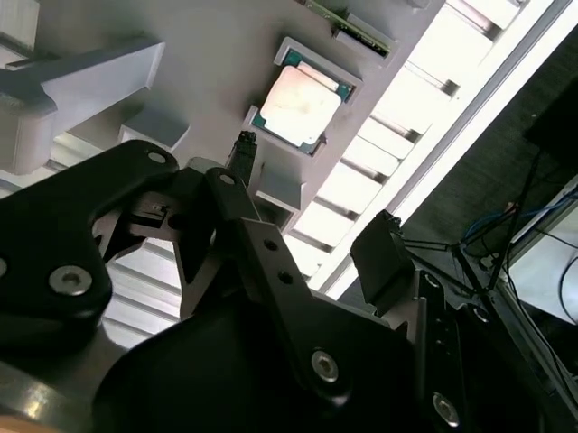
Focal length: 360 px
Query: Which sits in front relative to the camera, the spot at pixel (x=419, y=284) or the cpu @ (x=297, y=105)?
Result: the spot at pixel (x=419, y=284)
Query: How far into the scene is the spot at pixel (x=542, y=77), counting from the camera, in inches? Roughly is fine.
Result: 40 in
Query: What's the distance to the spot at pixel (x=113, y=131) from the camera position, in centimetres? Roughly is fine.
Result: 26 cm
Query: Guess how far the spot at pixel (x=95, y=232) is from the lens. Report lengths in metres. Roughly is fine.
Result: 0.08 m
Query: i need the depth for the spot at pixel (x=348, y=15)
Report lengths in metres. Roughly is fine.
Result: 0.20 m
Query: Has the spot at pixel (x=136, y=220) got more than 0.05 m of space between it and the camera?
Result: yes
